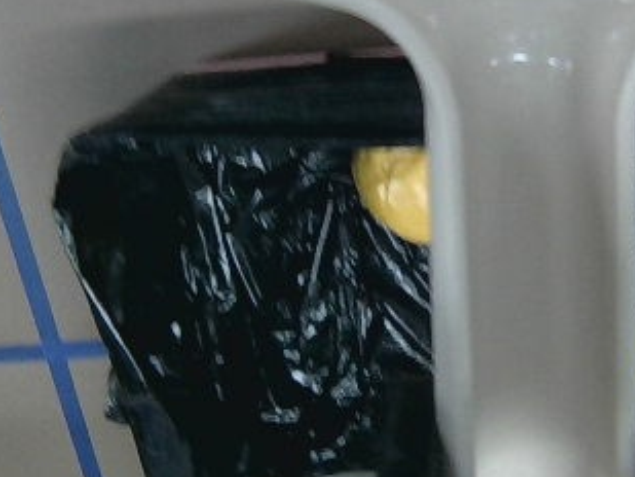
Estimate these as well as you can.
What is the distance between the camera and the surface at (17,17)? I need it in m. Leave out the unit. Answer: 0.416
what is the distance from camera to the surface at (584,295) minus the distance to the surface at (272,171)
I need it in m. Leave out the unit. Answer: -0.222
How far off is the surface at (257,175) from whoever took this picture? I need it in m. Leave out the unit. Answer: 0.362
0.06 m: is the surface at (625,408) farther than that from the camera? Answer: Yep
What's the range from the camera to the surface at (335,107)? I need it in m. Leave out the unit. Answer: 0.341
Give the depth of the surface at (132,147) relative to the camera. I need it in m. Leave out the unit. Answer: 0.363
